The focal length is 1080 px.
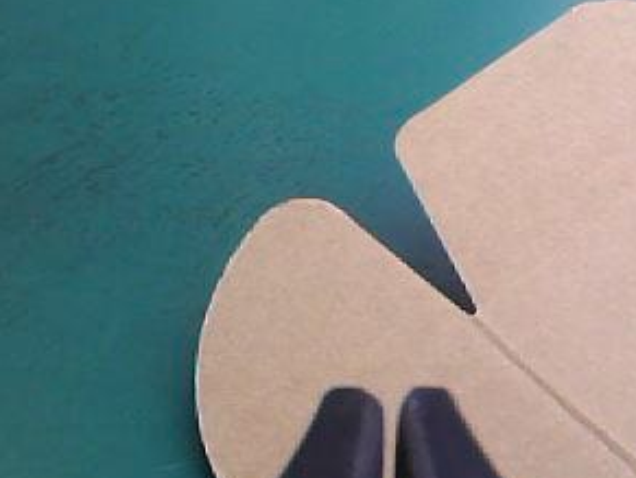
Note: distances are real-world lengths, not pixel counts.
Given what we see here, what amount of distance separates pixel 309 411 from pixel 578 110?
154mm

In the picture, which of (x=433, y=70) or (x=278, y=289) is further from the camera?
(x=433, y=70)

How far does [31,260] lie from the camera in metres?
0.444

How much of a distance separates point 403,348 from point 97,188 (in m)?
0.186

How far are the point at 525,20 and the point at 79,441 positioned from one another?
0.384m

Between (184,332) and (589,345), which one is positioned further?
(184,332)

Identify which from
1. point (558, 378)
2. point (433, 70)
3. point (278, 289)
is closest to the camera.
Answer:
point (558, 378)

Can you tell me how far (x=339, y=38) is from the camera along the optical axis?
609 millimetres

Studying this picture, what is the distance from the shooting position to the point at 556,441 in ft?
1.064

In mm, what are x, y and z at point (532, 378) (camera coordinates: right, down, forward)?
(67, 44, 339)

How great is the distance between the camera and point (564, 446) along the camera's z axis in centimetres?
32.3

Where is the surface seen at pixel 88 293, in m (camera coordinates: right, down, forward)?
(-0.089, 0.021, 0.427)

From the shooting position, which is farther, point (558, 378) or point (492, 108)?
point (492, 108)

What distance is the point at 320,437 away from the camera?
10.5 centimetres

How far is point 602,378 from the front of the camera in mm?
332

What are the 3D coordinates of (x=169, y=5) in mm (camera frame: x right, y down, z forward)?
(-89, -140, 644)

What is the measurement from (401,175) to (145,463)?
0.195m

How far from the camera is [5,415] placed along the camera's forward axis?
376 millimetres

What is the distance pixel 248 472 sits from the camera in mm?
352

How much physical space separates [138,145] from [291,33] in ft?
0.462

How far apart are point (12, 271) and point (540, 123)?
21.7 centimetres

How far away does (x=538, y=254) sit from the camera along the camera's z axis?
1.211 feet

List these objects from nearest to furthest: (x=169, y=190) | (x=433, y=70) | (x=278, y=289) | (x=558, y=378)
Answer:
(x=558, y=378) → (x=278, y=289) → (x=169, y=190) → (x=433, y=70)
